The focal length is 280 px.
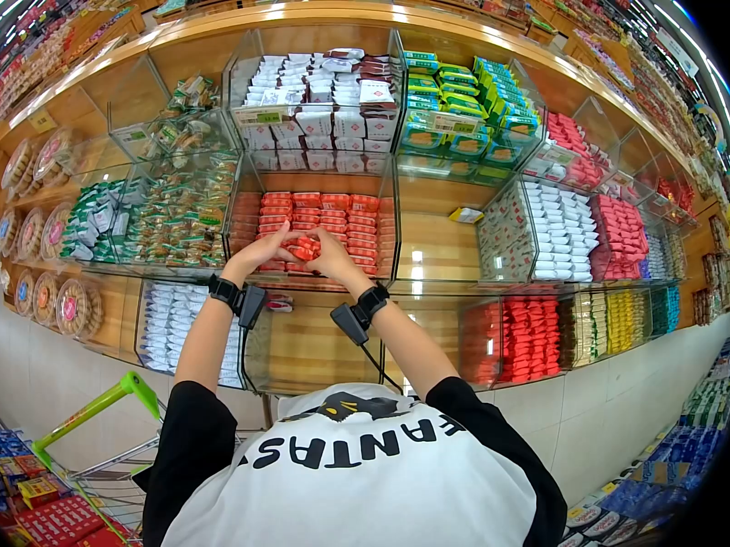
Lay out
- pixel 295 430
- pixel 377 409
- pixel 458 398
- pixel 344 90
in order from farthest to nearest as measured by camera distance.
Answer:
pixel 344 90
pixel 377 409
pixel 458 398
pixel 295 430

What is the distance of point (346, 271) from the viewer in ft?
1.474

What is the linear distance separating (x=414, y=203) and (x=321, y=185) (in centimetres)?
29.5

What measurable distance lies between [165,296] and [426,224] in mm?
721

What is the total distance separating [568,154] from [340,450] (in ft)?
2.188

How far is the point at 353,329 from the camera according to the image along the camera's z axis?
1.395ft

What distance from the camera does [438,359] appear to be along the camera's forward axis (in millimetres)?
355

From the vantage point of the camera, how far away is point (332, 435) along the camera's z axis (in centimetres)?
24.2

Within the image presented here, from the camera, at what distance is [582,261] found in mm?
515

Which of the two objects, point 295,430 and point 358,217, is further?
point 358,217

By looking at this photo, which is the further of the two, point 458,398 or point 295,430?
point 458,398

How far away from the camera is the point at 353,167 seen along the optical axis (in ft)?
1.814

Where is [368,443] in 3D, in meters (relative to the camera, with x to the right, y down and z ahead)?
(0.007, 0.160, 0.230)

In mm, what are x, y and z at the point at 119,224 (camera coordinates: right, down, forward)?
(-598, -116, 484)

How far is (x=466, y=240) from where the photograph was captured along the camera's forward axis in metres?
0.730

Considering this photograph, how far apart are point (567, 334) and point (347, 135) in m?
0.820

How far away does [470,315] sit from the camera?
0.798m

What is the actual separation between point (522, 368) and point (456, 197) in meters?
0.528

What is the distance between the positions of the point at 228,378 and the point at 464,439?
0.531 m

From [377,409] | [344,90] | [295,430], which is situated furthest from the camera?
[344,90]

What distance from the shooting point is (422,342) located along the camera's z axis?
372 mm

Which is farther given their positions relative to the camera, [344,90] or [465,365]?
[465,365]

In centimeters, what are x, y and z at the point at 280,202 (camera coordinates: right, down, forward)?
(-19.4, -16.5, 61.3)
